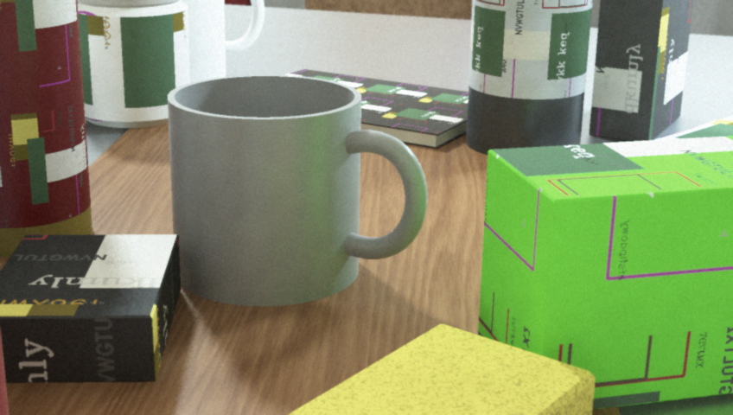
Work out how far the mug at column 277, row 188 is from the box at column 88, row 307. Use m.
I get 0.097 meters.
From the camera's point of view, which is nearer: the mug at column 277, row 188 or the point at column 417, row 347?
The point at column 417, row 347 is the nearer one.
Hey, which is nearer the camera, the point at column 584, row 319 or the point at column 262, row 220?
The point at column 584, row 319, it seems.
